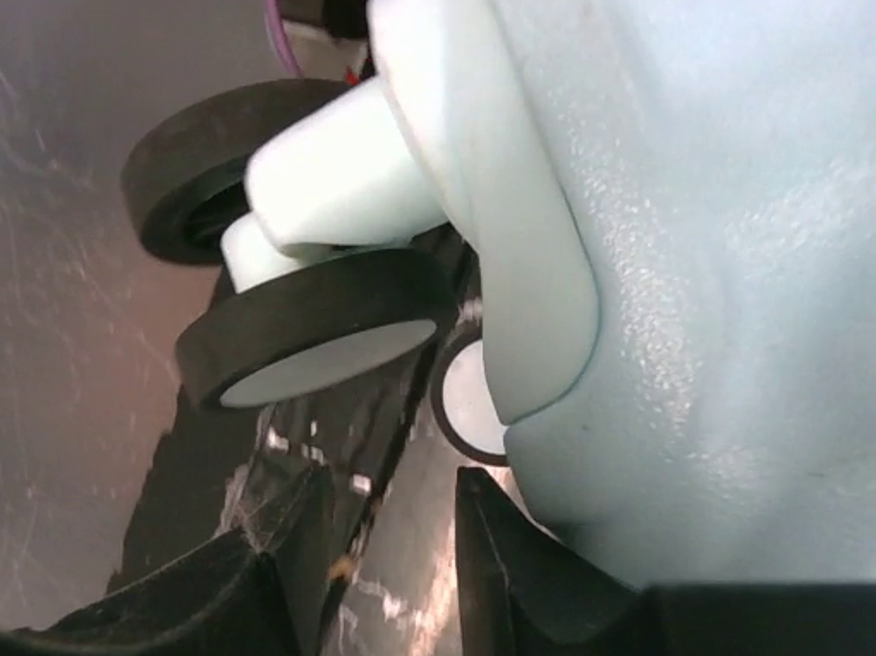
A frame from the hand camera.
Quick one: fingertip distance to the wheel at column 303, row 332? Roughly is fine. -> 4 cm
